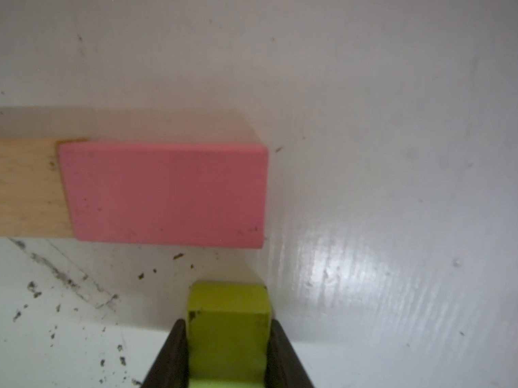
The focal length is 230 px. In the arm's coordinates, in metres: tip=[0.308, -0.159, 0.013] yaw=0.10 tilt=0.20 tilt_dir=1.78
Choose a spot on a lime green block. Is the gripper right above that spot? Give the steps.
Lime green block: pixel (227, 331)
Going straight down, the gripper lands at: (228, 331)
Offset right in the image ≈ 0.000 m
Offset up in the image ≈ 0.014 m
Image right, in the arm's axes = (cos(yaw), sin(yaw)) = (cos(0.10), sin(0.10)) = (0.995, 0.100)
Image up, in the arm's axes = (-sin(yaw), cos(yaw)) = (-0.100, 0.995)
Move = offset right · image right + offset up · image up = 0.000 · (0.995, 0.100) + 0.014 · (-0.100, 0.995) = (-0.001, 0.014) m
New position = tip + move = (0.308, -0.159) + (-0.001, 0.014) = (0.307, -0.145) m
Distance to move = √((-0.001)² + 0.014²) = 0.014 m
Lined up (within 0.02 m)? 0.014 < 0.02, so yes
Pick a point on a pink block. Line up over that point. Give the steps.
Pink block: pixel (163, 197)
Going straight down, the gripper lands at: (228, 331)
Offset right in the image ≈ -0.018 m
Offset up in the image ≈ 0.058 m
Image right, in the arm's axes = (cos(yaw), sin(yaw)) = (cos(0.10), sin(0.10)) = (0.995, 0.100)
Image up, in the arm's axes = (-sin(yaw), cos(yaw)) = (-0.100, 0.995)
Move = offset right · image right + offset up · image up = -0.018 · (0.995, 0.100) + 0.058 · (-0.100, 0.995) = (-0.024, 0.056) m
New position = tip + move = (0.308, -0.159) + (-0.024, 0.056) = (0.284, -0.103) m
Distance to move = √((-0.024)² + 0.056²) = 0.061 m
Lined up already (within 0.02 m)? 0.061 ≥ 0.02, so no
